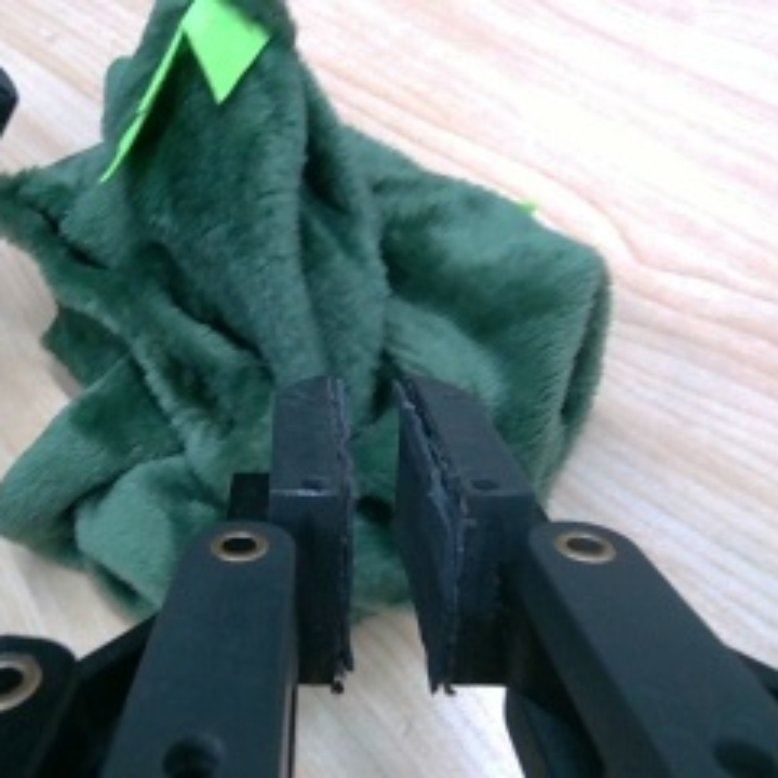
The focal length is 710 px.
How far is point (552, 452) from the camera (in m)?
0.15
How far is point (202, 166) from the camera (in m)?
0.12
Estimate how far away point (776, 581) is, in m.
0.15
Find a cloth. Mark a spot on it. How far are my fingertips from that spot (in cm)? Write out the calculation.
Where the fingertips would meet: pixel (362, 429), depth ~ 11.2 cm
Cloth: pixel (270, 260), depth ~ 11.9 cm
Forward = object depth - fingertip depth = 11.9 - 11.2 = 0.7 cm
Right of the fingertips ~ -1.5 cm
Down from the fingertips ~ -2.8 cm
Total distance = sqrt(forward**2 + right**2 + down**2) = sqrt(0.7**2 + (-1.5)**2 + (-2.8)**2) = 3.3 cm
